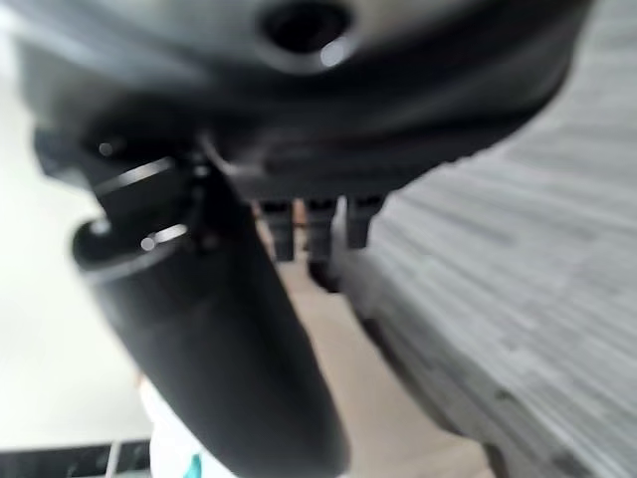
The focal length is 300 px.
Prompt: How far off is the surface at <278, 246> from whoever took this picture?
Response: 136 millimeters

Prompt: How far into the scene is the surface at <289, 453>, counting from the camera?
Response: 99 millimeters

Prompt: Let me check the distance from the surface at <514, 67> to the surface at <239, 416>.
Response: 105 millimeters

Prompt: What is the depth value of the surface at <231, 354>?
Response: 81 millimeters

